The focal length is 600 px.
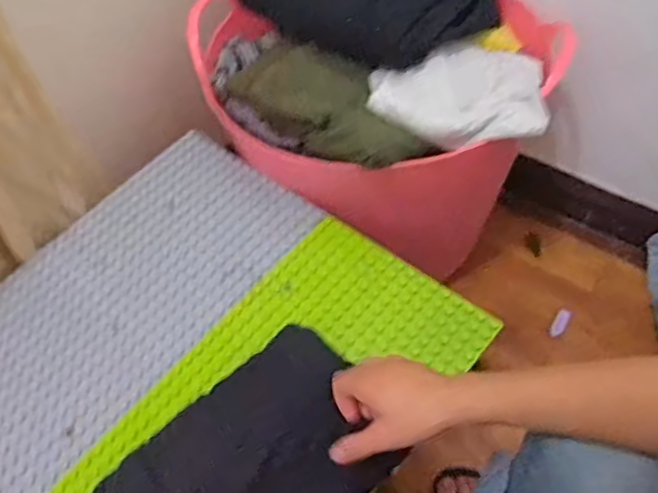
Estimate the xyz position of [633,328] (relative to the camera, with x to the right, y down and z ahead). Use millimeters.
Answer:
(496, 134, 959)

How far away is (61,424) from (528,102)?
2.003 feet

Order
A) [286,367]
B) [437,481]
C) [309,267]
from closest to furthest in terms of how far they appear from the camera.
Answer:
[286,367] < [309,267] < [437,481]

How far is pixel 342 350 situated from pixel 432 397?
17.7cm

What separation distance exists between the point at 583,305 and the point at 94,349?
2.479ft

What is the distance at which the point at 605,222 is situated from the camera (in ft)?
3.33

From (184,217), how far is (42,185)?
0.541 feet

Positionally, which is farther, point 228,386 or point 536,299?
point 536,299

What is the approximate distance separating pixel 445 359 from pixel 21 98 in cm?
52.4

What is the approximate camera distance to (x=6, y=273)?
0.73m

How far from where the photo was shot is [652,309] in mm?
944

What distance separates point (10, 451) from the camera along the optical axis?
2.004 feet

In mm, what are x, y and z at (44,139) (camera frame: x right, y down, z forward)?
(-322, -119, 703)

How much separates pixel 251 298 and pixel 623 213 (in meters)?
0.67

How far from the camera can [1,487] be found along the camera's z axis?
1.930 feet

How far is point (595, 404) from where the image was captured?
404 mm

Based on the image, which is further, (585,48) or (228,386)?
(585,48)

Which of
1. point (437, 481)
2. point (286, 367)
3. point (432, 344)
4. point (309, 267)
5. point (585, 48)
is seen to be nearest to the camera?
point (286, 367)

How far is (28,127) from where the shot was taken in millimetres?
680

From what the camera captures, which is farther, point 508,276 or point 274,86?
point 508,276

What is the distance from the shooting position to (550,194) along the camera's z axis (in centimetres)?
104.6

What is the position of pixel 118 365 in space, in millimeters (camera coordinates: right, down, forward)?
(-230, 131, 653)

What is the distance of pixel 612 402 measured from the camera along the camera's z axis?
39.7 centimetres
